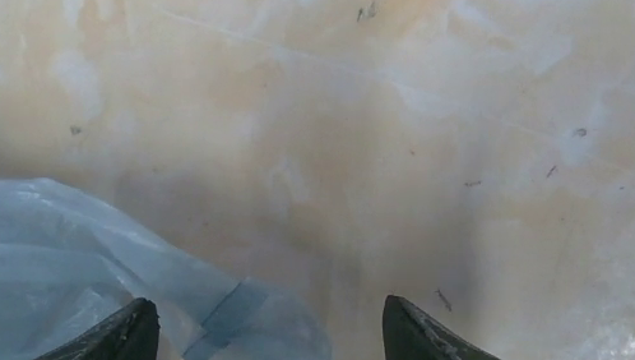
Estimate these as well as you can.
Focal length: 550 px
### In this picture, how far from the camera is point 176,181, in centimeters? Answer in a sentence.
Looking through the camera, point 176,181 is about 17.2 cm away.

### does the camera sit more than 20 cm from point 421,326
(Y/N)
N.

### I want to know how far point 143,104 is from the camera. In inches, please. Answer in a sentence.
The z-distance from the camera to point 143,104 is 6.9 in.

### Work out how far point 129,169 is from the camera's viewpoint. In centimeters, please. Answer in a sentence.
The distance from the camera to point 129,169 is 17.6 cm.

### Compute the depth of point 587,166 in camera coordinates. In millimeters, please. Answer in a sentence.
From where the picture was taken, point 587,166 is about 147 mm away.

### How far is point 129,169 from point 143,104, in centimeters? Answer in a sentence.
The segment joining point 129,169 and point 143,104 has a length of 2.1 cm.

